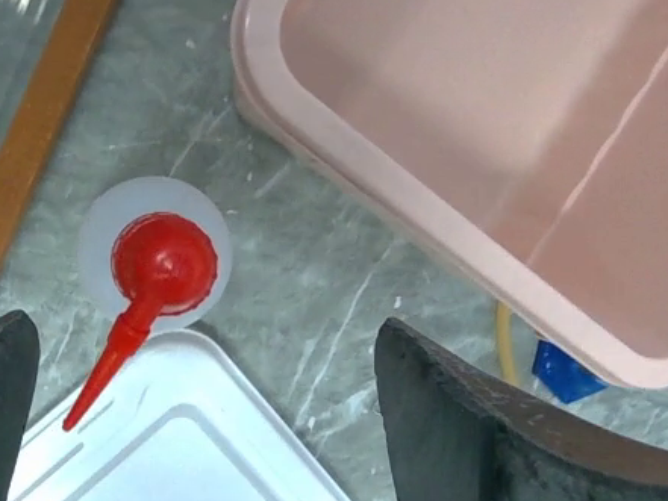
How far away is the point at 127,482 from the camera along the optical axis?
320 millimetres

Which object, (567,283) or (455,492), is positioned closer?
(455,492)

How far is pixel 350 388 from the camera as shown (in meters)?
0.38

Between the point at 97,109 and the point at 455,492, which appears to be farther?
the point at 97,109

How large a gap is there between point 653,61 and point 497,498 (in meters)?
0.36

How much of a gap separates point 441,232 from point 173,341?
16.4cm

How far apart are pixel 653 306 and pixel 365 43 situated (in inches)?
7.41

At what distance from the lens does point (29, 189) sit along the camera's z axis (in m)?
0.28

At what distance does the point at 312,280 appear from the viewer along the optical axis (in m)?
0.36

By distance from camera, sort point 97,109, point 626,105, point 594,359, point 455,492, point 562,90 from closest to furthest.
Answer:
1. point 455,492
2. point 594,359
3. point 97,109
4. point 626,105
5. point 562,90

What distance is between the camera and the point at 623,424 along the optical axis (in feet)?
1.45

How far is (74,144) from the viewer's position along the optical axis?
31.1 cm

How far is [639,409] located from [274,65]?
360mm

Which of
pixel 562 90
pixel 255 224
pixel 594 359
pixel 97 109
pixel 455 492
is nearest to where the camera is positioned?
pixel 455 492

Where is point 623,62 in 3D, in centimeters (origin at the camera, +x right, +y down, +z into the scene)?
(16.1, -10.6, 39.6)

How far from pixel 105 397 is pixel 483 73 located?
271mm

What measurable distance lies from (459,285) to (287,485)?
149 mm

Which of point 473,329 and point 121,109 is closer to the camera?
point 121,109

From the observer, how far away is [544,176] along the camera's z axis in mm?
388

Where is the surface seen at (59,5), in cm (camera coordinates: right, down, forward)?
(-13.4, -12.0, 30.2)

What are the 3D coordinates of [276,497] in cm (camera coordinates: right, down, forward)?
(-3.2, 13.2, 35.0)

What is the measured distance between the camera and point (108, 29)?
0.31 meters

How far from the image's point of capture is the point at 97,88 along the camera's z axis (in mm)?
313
